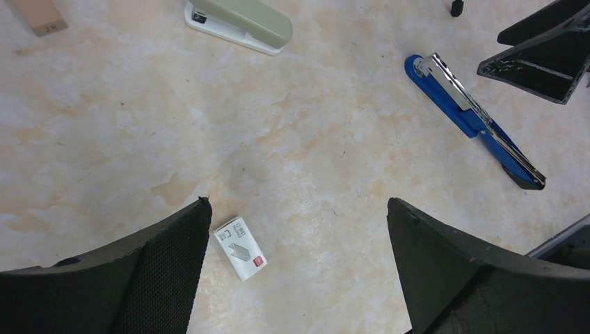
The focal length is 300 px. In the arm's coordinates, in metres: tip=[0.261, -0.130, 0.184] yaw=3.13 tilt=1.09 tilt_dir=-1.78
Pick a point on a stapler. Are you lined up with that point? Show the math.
Stapler: at (428, 72)
Going straight down, the gripper lands at: (239, 215)
Error right in the image ≈ 0.247 m
Error up in the image ≈ 0.195 m
Image right, in the arm's axes = (cos(yaw), sin(yaw)) = (cos(3.13), sin(3.13)) = (-1.000, 0.012)
Image up, in the arm's axes = (-sin(yaw), cos(yaw)) = (-0.012, -1.000)
Move = error right * image right + error up * image up = 0.247 * (-1.000, 0.012) + 0.195 * (-0.012, -1.000) = (-0.249, -0.192) m
New position = tip + move = (0.261, -0.130) + (-0.249, -0.192) = (0.012, -0.322) m
Length of the move = sqrt((-0.249)^2 + (-0.192)^2) = 0.314 m
Lined up (within 0.02 m)? 0.314 >= 0.02, so no
